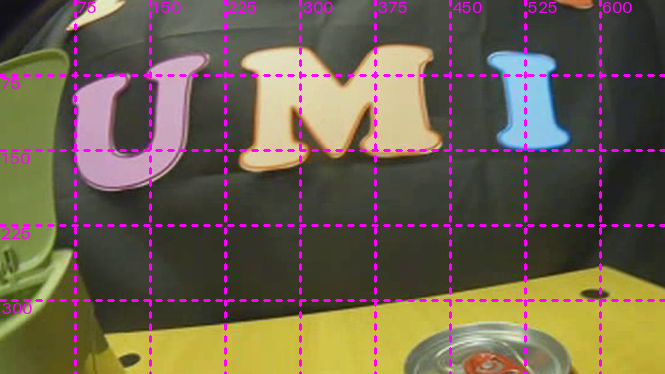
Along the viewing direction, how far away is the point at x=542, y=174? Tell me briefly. Close to 27.9 inches.
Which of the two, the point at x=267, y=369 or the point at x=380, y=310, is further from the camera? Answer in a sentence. The point at x=380, y=310 is further away.
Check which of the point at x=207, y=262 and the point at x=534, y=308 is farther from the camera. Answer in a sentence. The point at x=207, y=262 sits farther back.
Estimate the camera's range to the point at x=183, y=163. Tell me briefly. Roughly 27.4 inches from the viewpoint.
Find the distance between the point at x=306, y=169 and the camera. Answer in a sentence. That's 28.1 inches.
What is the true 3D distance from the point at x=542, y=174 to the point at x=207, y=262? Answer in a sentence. I get 27.5 inches.
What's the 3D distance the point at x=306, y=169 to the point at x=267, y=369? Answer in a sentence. It comes to 15.2 inches.
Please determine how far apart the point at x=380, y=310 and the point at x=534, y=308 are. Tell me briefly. Best guess: 11.4 inches.
